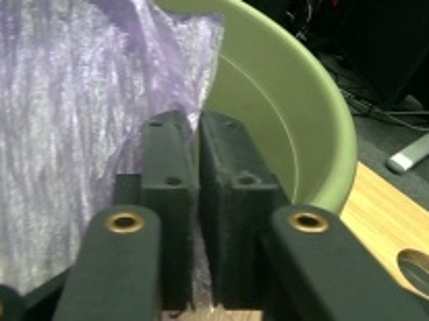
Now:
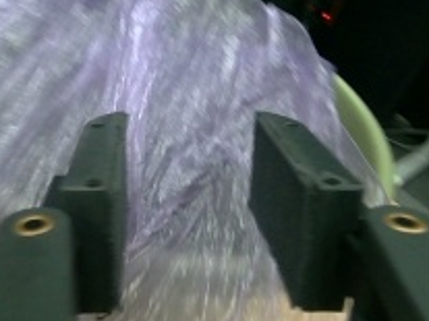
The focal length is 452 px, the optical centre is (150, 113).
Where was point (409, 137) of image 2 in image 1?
[422, 119]
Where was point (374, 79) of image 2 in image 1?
[383, 60]
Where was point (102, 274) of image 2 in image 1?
on the gripper
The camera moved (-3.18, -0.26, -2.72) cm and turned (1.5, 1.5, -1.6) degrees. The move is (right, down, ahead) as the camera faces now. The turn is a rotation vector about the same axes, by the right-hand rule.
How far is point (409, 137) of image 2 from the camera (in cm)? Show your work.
Match in image 1: (422, 119)
Lens distortion: small
With the camera's turn undone = (422, 119) rotated by (-1.5, -1.5, 1.6) degrees = (406, 138)
Shift in x = 406 − 409 = -3 px, too small to triangulate
Depth by eye ≈ 196.3 cm
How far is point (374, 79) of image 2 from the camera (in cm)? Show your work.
Match in image 1: (383, 60)
Lens distortion: small
With the camera's turn undone = (383, 60) rotated by (-1.5, -1.5, 1.6) degrees = (369, 79)
Shift in x = 369 − 374 = -5 px, too small to triangulate
Depth by eye ≈ 182.6 cm
